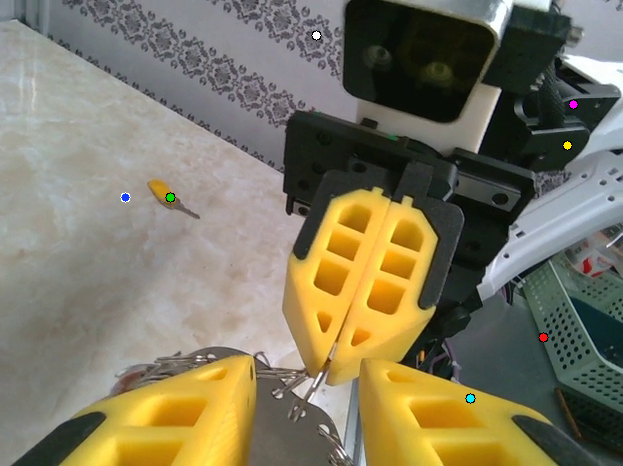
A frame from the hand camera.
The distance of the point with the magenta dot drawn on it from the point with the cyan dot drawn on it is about 0.223 m.
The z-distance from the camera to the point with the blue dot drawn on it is 0.468 m.
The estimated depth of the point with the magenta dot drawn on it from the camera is 0.220 m.
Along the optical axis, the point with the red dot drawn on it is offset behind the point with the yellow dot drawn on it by 0.452 m.
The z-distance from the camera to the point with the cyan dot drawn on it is 0.070 m.
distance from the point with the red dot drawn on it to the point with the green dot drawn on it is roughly 0.664 m
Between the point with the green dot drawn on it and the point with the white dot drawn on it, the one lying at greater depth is the point with the white dot drawn on it.
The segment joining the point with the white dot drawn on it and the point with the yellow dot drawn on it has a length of 0.496 m.
